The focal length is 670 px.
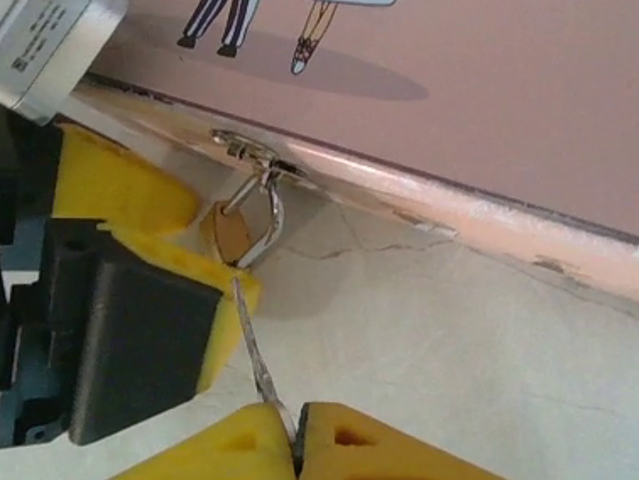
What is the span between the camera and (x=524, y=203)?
0.146 meters

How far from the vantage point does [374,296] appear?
24.3 cm

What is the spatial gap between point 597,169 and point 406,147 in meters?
0.042

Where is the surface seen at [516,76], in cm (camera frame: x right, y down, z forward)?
(4.5, -3.8, 15.3)

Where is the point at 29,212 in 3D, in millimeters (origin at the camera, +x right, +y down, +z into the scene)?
(-103, -10, 231)

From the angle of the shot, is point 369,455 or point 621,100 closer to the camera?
point 369,455

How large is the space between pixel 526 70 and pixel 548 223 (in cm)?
3.6

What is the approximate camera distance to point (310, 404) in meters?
0.092

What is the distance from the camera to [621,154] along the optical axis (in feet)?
0.463

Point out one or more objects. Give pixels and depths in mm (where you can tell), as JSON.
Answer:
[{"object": "padlock", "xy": [239, 230], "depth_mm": 246}, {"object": "key", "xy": [259, 359]}, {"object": "tabletop", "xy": [565, 379], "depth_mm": 216}, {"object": "pink box", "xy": [565, 41], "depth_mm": 151}, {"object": "clasp", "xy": [256, 149], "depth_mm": 190}]

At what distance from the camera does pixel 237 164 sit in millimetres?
253

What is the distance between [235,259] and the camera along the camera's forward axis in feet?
0.795

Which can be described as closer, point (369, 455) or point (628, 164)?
point (369, 455)

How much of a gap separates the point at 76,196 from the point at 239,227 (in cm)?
6.1

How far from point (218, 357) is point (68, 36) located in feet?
0.320

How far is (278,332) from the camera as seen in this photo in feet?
0.829

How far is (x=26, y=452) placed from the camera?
0.280 m

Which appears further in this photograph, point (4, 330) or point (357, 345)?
point (357, 345)
